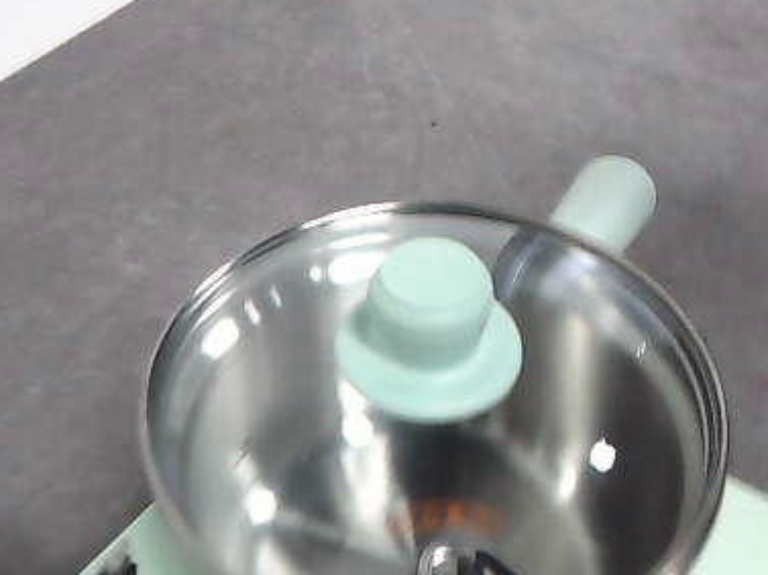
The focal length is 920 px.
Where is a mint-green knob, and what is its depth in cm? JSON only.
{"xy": [428, 343], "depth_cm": 22.7}
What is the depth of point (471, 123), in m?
0.588
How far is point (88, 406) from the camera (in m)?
0.454
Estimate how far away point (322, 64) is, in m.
0.647
